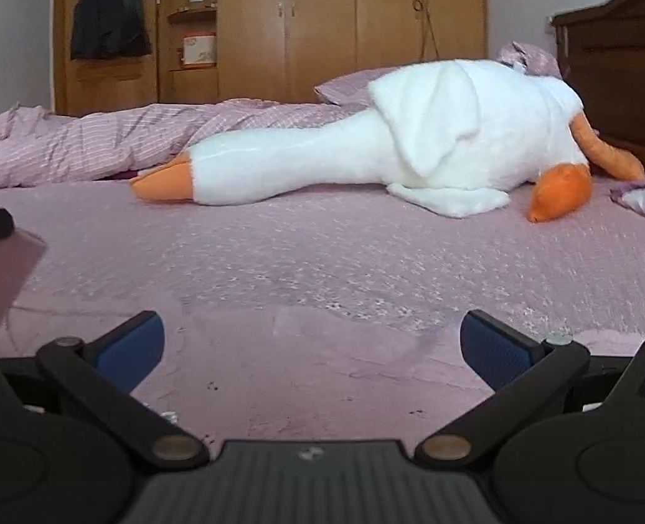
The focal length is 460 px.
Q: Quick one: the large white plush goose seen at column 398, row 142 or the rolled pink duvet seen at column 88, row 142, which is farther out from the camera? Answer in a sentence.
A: Of the two, the rolled pink duvet seen at column 88, row 142 and the large white plush goose seen at column 398, row 142, the farther is the rolled pink duvet.
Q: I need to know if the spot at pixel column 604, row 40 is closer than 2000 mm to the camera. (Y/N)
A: Y
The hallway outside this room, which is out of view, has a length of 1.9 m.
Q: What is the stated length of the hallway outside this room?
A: 1.9 m
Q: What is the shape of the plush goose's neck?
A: Long and roughly cylindrical
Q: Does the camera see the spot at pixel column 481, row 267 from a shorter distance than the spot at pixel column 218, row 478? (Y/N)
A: N
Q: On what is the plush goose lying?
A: The plush goose is lying on the bed.
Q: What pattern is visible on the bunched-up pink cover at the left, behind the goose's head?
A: The bunched-up cover has a checked pattern of thin, pale lines.
